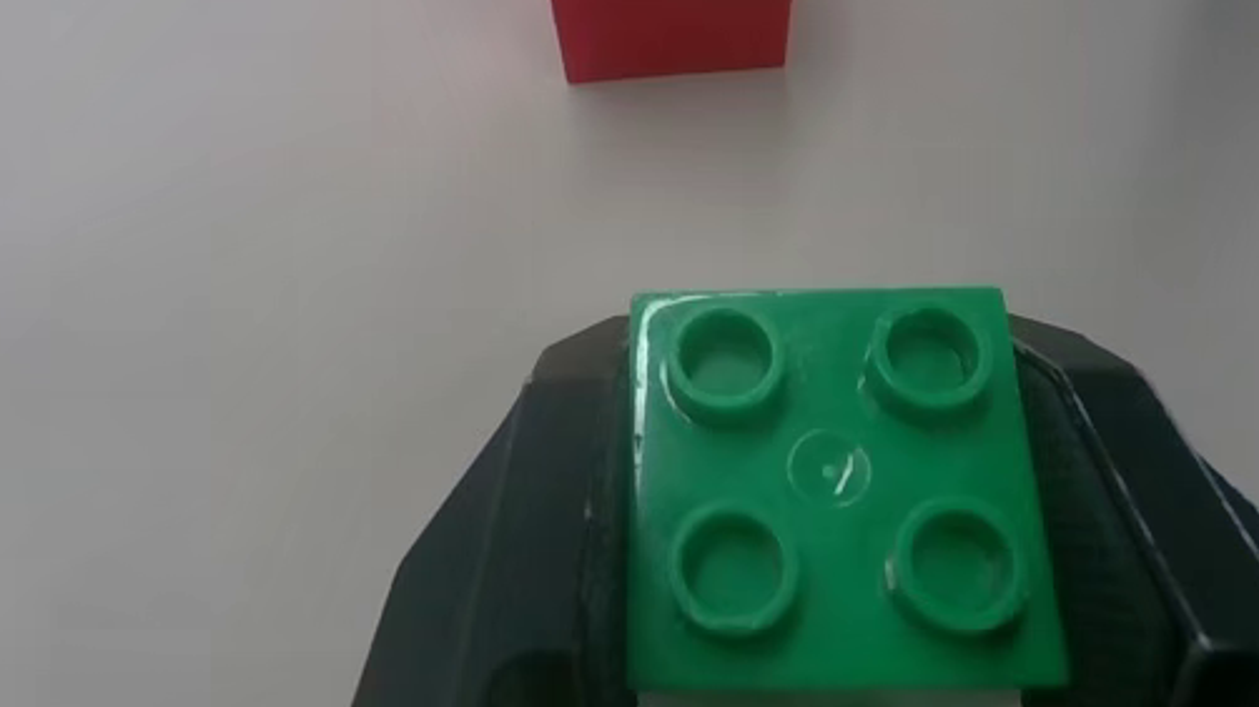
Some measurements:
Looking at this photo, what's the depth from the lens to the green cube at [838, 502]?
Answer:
About 3 in.
